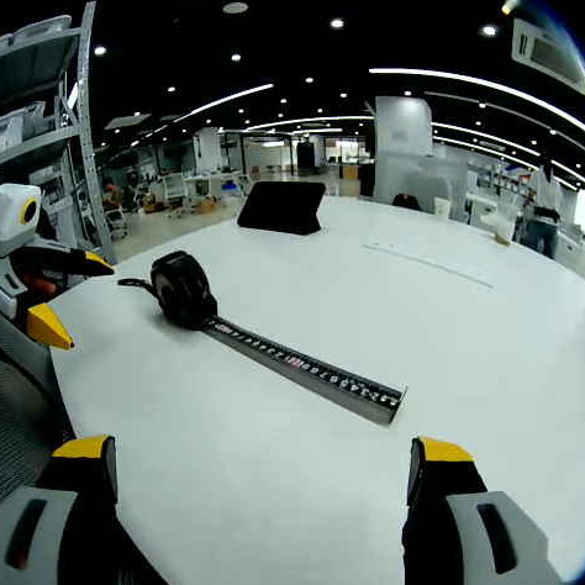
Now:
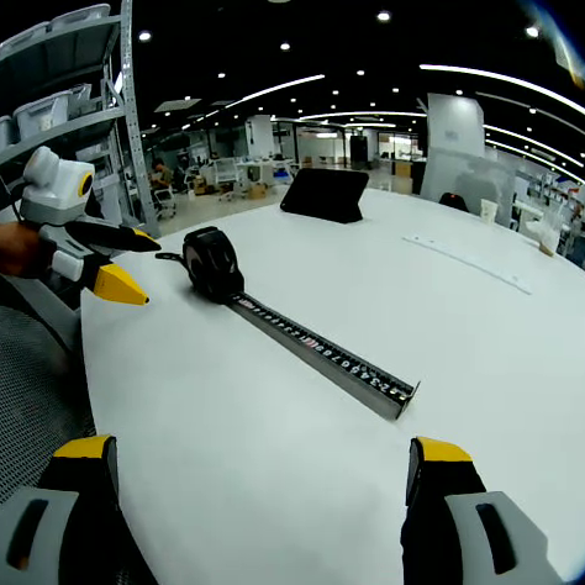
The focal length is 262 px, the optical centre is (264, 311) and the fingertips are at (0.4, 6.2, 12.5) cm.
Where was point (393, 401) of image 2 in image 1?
[384, 408]
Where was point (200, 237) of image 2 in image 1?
[170, 263]
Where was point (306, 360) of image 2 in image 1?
[292, 379]
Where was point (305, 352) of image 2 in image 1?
[290, 371]
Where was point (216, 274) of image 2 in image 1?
[189, 300]
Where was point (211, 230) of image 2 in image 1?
[180, 255]
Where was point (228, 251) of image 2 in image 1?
[200, 276]
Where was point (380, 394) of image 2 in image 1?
[371, 402]
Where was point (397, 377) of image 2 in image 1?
[385, 385]
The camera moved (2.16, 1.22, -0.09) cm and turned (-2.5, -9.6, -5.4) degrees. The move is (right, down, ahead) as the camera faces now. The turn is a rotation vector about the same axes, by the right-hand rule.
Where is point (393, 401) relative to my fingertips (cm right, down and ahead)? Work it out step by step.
Same point in image 1: (384, 408)
Lens distortion: noticeable, but triangulation still works here
Corrected for the turn = (384, 408) rotated by (2.5, 9.6, 5.4) degrees = (429, 417)
Parallax in x = 429 - 393 = 36 px
Pixels from centre = 429 - 264 = 165 px
Depth = (focal length * move right - pixels from centre * move ahead) / parallax = (262 * 2.16 - 165 * (-0.09)) / 36 = (565.92 - (-14.85)) / 36 = 580.77 / 36 = 16.1 cm
Right of the camera ~ 9.1 cm
Down from the camera ~ 6.4 cm
Offset = (right, down, depth) - fingertips = (9.1, 6.4, 16.1) - (0.4, 6.2, 12.5) = (8.7, 0.2, 3.6) cm
Between the fingers? no
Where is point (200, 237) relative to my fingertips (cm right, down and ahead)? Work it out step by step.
Same point in image 1: (170, 263)
Lens distortion: too large to triangulate
Depth by eye ~ 29.4 cm
Right of the camera ~ -7.6 cm
Down from the camera ~ -8.7 cm
Offset = (right, down, depth) - fingertips = (-7.6, -8.7, 29.4) - (0.4, 6.2, 12.5) = (-8.0, -14.9, 16.9) cm
Between the fingers? no
